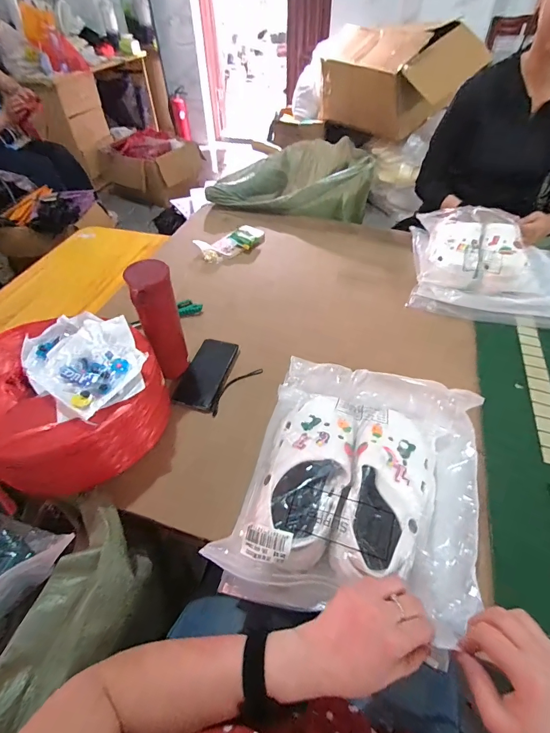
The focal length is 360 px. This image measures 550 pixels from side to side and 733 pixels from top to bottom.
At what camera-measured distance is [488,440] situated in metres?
0.60

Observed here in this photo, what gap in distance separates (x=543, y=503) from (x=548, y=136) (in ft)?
3.37

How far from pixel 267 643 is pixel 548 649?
0.26 meters

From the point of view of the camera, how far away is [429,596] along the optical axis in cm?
42.1

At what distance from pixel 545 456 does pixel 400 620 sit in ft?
1.31

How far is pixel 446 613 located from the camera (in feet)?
1.35

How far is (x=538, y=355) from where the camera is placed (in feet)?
2.38

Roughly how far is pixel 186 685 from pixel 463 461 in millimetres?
433

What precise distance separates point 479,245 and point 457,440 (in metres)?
0.55

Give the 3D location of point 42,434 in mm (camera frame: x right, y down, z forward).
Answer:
(-300, 87, 470)

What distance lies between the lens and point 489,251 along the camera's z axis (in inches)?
33.64

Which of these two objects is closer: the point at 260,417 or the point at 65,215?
the point at 260,417

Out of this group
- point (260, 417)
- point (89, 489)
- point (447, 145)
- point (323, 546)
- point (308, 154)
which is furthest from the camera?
point (308, 154)

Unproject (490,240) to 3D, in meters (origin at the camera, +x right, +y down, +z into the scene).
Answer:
(0.517, -0.302, 0.875)

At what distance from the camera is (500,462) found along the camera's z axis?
56.9 centimetres

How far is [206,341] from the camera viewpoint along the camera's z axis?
0.74 metres

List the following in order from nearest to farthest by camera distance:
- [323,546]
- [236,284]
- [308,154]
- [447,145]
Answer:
[323,546]
[236,284]
[447,145]
[308,154]

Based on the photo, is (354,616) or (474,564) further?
(474,564)

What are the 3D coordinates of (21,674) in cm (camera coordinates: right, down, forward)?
(-28.1, 34.1, 40.3)

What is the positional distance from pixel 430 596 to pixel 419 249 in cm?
87.2

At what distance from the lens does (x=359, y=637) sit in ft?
1.08

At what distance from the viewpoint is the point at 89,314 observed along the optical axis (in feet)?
1.88

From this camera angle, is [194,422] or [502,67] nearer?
[194,422]
